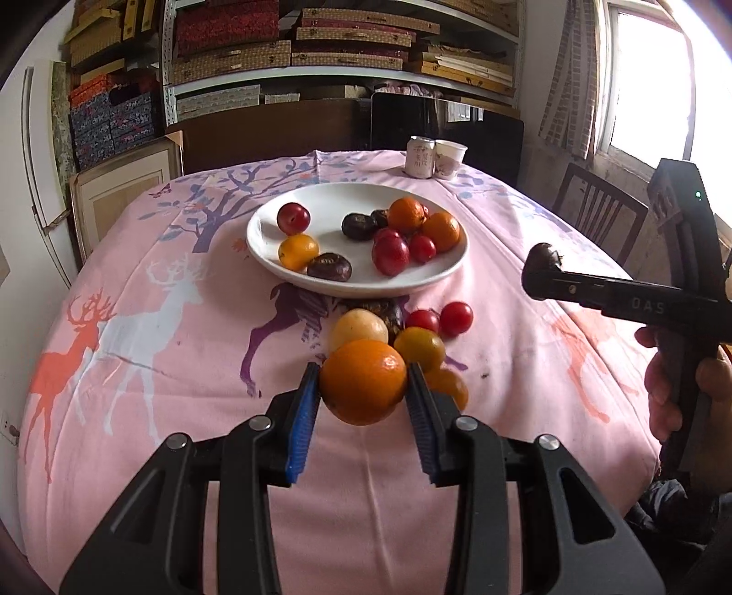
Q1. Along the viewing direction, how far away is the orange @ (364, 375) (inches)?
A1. 4.1 in

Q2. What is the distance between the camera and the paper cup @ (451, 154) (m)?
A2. 0.535 m

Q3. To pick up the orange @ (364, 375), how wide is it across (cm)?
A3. 3.6 cm

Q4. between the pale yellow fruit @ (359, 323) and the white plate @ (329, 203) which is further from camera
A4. the white plate

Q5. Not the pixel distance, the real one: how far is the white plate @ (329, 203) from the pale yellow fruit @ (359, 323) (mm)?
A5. 259 mm

